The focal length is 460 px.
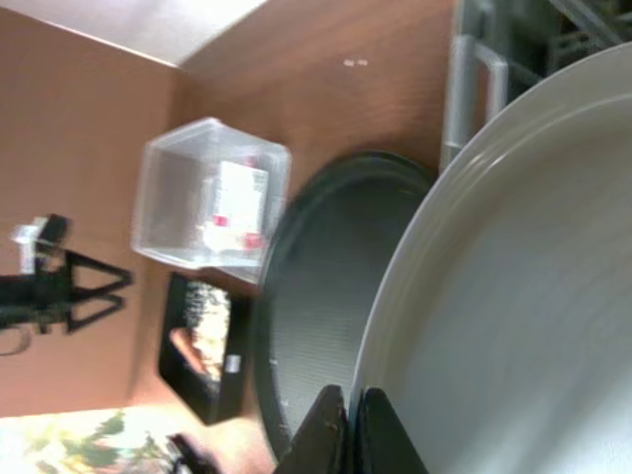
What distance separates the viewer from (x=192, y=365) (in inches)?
30.78

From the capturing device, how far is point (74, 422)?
262.2 cm

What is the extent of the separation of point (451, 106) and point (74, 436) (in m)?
3.00

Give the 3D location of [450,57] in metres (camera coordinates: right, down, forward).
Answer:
(0.121, -0.160, 0.406)

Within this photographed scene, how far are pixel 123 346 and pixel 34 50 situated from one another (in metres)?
0.66

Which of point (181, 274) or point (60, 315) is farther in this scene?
point (181, 274)

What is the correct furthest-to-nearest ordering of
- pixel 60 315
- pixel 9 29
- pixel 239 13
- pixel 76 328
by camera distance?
pixel 9 29, pixel 239 13, pixel 76 328, pixel 60 315

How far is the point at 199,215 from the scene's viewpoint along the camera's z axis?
87.1 cm

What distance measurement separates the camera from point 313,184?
52.5cm

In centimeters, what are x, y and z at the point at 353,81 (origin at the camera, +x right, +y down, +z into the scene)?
(4.4, -17.5, 52.2)

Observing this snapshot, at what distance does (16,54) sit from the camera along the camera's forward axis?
969 mm

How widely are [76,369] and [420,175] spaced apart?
971 mm

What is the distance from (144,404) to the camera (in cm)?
99.9

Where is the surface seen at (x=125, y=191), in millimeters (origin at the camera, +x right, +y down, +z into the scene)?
(-441, -106, 1106)

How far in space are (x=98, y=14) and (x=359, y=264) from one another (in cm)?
78.5

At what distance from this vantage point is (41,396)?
40.16 inches

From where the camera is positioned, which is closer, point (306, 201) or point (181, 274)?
point (306, 201)

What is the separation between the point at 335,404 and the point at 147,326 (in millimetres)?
1049

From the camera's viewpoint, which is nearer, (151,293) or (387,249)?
(387,249)

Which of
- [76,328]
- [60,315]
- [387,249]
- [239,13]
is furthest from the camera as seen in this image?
[239,13]

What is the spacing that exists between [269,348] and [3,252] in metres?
0.71

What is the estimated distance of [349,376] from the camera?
45.7 centimetres

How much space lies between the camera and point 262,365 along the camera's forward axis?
584 millimetres
